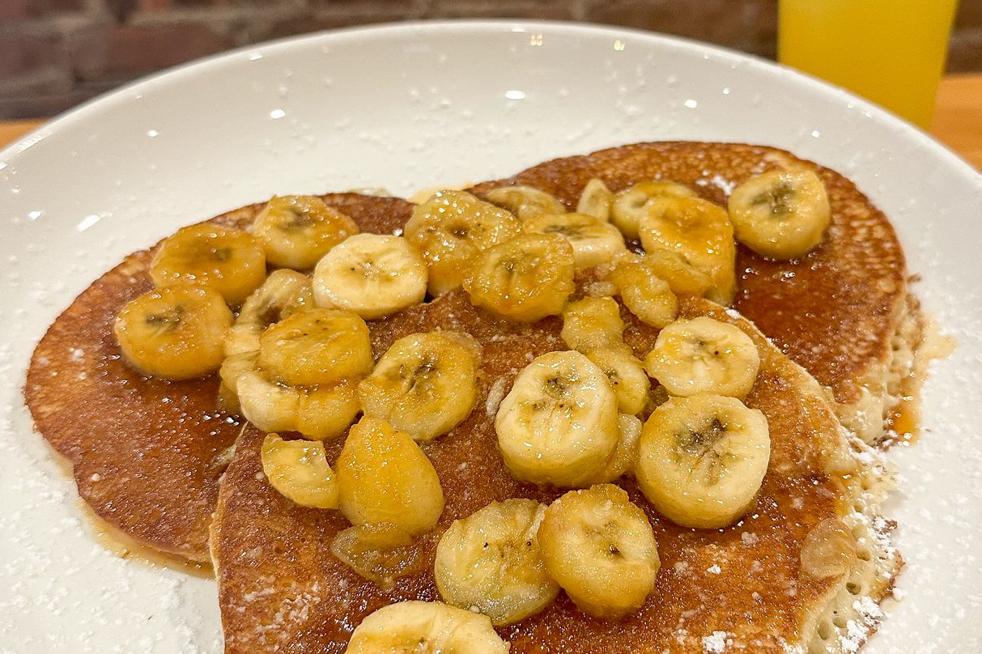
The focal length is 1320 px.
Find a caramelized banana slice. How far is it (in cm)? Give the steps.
Pixel: (600, 549)
Endpoints: (567, 492), (632, 610)
Span in the image = sqrt((632 - 567)**2 + (610 - 492)**2) = 135 px
Real span ~ 2.8 cm
Depth = focal length * real span / span in the image = 1320 * 2.8 / 135 = 27.4 cm
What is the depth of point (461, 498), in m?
0.296
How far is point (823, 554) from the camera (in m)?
0.287
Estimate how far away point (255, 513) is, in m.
0.298
